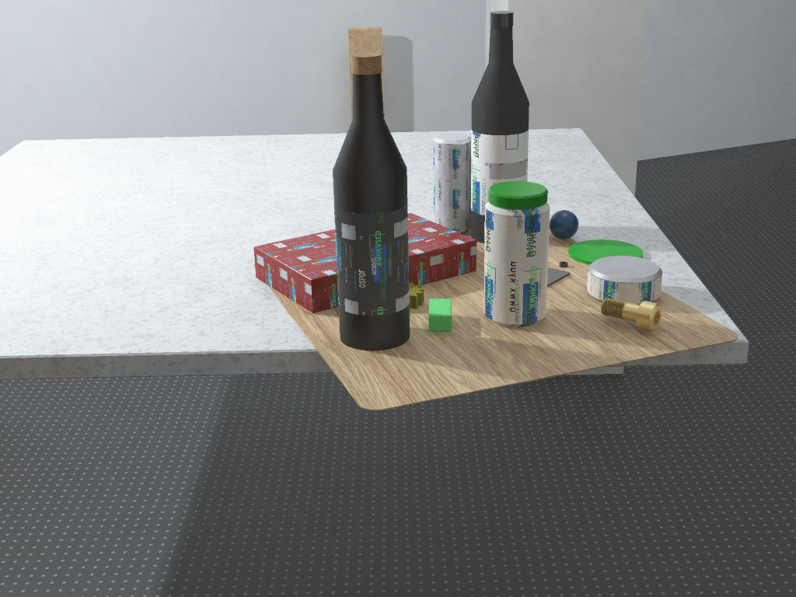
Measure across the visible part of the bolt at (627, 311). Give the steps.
True size: about 6.5 cm
Opposite edges: (602, 305), (661, 319)
Size in pixels = sqrt((661 - 602)^2 + (319 - 305)^2) = 61 px
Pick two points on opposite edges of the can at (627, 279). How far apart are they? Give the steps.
True size: about 8.3 cm
Opposite edges: (587, 277), (661, 282)
Size in pixels = sqrt((661 - 587)^2 + (282 - 277)^2) = 74 px
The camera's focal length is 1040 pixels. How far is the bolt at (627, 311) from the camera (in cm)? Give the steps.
Distance from the camera = focal length * true size / size in pixels = 1040 * 6.5 / 61 = 110.8 cm
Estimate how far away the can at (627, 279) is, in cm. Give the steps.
Distance from the camera = focal length * true size / size in pixels = 1040 * 8.3 / 74 = 116.6 cm
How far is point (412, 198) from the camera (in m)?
1.63
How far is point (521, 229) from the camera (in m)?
1.10
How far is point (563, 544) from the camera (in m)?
1.95
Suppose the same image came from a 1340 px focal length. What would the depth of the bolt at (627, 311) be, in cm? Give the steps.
Distance from the camera = focal length * true size / size in pixels = 1340 * 6.5 / 61 = 142.8 cm
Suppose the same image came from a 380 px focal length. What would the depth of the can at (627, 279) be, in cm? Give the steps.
Distance from the camera = focal length * true size / size in pixels = 380 * 8.3 / 74 = 42.6 cm
